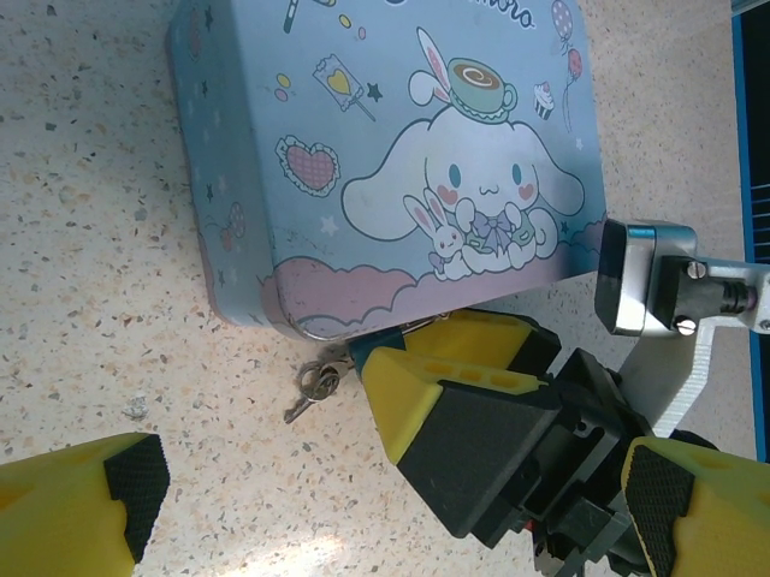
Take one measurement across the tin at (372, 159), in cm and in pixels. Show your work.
Actual span ≈ 17.9 cm
Endpoints: (191, 176), (597, 138)
Span in the image = √((597 - 191)² + (176 - 138)²) = 408 px
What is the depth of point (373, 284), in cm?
14.3
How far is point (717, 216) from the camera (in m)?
0.507
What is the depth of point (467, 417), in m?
0.153
